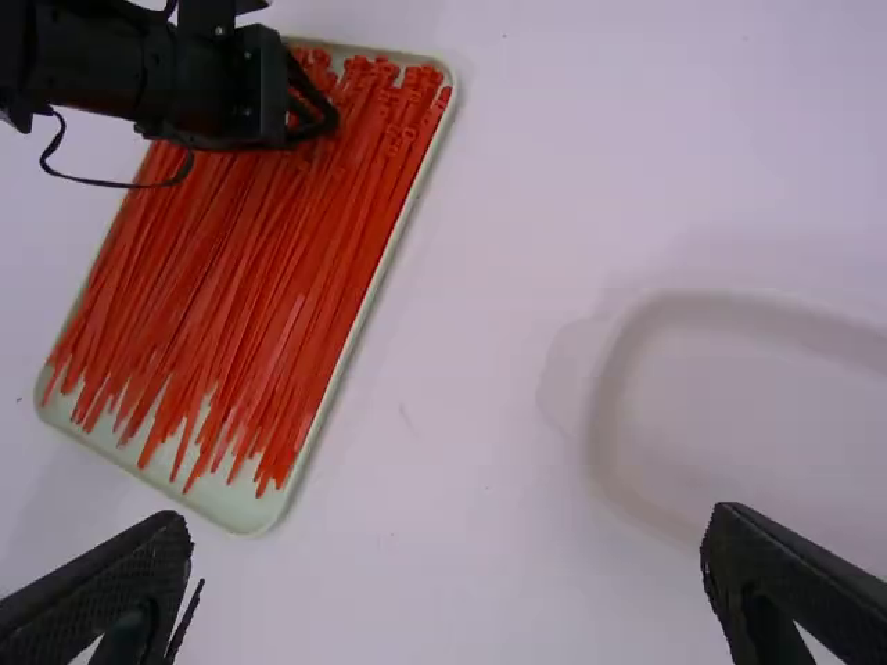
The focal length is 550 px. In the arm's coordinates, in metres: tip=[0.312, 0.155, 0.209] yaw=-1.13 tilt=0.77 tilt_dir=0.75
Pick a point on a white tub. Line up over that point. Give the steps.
White tub: at (735, 403)
Spot straight below the gripper: (570, 501)
Offset right in the image ≈ 0.096 m
Offset up in the image ≈ 0.053 m
Image right, in the arm's axes = (cos(yaw), sin(yaw)) = (cos(-1.13), sin(-1.13)) = (0.427, -0.904)
Image up, in the arm's axes = (-sin(yaw), cos(yaw)) = (0.904, 0.427)
Move = offset right × image right + offset up × image up = 0.096 × (0.427, -0.904) + 0.053 × (0.904, 0.427) = (0.089, -0.064) m
New position = tip + move = (0.312, 0.155) + (0.089, -0.064) = (0.401, 0.091) m
Distance to move = √(0.089² + (-0.064)²) = 0.110 m
Lined up before moving (within 0.02 m)? 0.110 ≥ 0.02, so no
